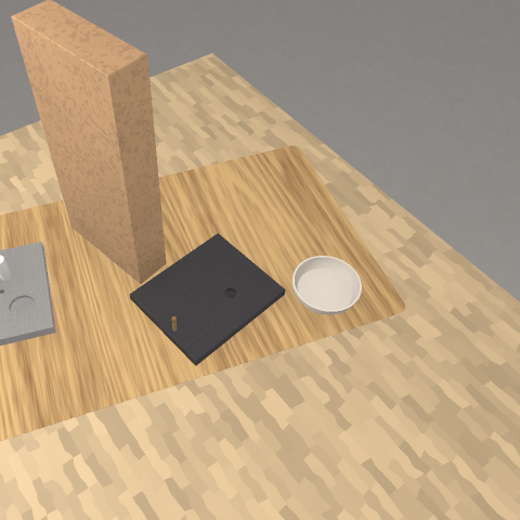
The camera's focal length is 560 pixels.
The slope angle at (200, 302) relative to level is 0 degrees.
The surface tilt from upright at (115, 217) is 0 degrees.
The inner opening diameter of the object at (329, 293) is 0.06 metres.
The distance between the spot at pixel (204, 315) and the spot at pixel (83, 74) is 0.25 metres.
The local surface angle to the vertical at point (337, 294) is 90 degrees.
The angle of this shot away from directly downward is 38 degrees.
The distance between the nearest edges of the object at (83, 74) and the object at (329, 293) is 0.13 metres.
